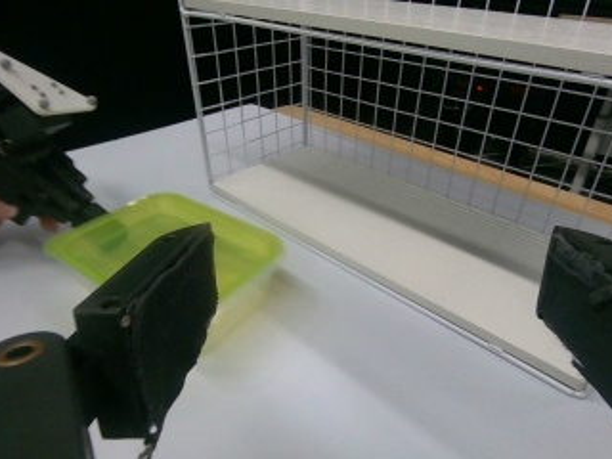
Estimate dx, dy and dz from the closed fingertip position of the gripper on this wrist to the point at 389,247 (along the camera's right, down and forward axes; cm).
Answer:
(5.8, 0.8, 25.6)

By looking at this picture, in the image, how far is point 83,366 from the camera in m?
0.066

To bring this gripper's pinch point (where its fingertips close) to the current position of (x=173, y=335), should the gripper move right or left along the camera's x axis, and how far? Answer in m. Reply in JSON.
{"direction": "left", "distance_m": 0.041}

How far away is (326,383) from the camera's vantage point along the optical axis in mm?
269

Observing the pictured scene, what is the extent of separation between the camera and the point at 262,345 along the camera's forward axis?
0.973ft

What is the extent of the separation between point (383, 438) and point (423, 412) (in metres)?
0.032

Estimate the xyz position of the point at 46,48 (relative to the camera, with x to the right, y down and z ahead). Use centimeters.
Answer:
(-43.6, -30.5, 72.9)

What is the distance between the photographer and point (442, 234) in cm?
38.2

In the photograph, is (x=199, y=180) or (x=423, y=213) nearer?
(x=423, y=213)

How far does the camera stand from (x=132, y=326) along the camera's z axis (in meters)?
0.064

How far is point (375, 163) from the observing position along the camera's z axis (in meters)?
0.535

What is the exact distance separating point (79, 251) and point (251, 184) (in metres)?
0.198

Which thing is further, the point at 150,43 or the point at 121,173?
the point at 150,43

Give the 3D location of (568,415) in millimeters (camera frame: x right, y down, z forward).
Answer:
(162, 115, 243)

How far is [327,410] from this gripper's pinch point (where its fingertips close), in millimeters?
175

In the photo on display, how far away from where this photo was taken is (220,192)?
1.531 ft

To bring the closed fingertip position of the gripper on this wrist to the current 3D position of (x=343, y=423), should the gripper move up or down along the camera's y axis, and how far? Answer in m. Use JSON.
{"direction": "down", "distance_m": 0.107}

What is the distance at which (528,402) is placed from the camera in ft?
0.827

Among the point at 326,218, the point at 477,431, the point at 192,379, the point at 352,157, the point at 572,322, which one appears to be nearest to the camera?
the point at 572,322

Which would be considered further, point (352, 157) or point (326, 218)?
point (352, 157)

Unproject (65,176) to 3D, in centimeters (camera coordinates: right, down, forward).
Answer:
(-20.6, -4.5, 37.1)

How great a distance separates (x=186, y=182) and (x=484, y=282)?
1.146 feet

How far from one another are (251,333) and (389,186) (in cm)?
24.1

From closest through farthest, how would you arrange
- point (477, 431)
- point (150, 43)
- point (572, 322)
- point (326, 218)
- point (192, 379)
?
point (572, 322) < point (477, 431) < point (192, 379) < point (326, 218) < point (150, 43)

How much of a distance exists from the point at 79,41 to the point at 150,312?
0.847 metres

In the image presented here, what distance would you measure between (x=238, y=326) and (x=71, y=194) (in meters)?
0.191

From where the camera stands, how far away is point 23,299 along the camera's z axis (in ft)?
1.111
